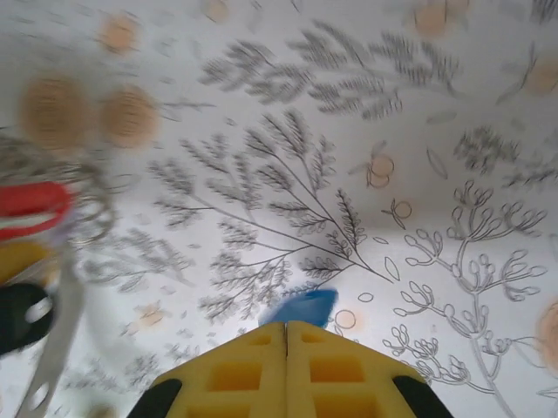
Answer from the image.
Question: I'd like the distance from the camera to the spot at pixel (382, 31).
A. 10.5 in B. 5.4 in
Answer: B. 5.4 in

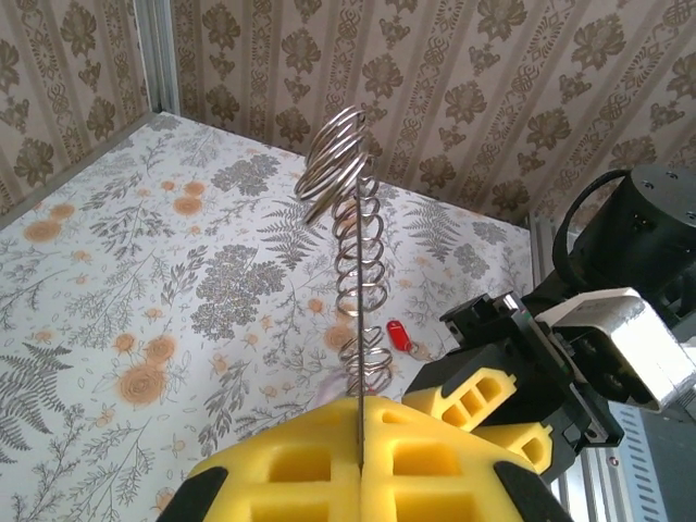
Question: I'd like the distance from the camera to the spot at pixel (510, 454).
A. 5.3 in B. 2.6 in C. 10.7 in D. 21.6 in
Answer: B. 2.6 in

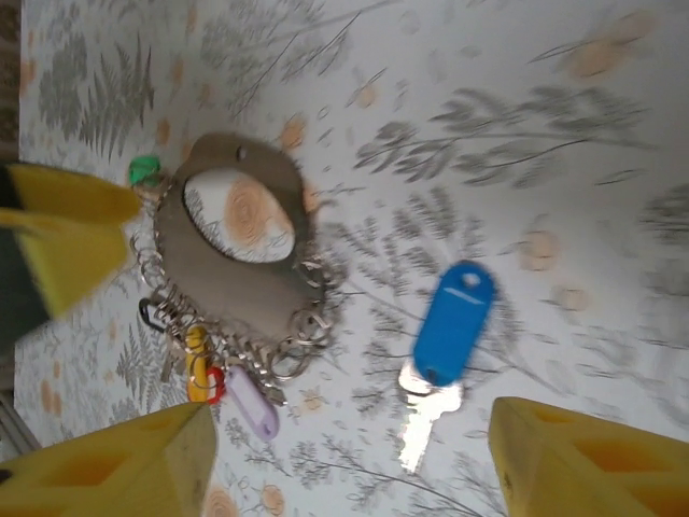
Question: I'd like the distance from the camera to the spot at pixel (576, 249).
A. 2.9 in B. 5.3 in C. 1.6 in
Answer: B. 5.3 in

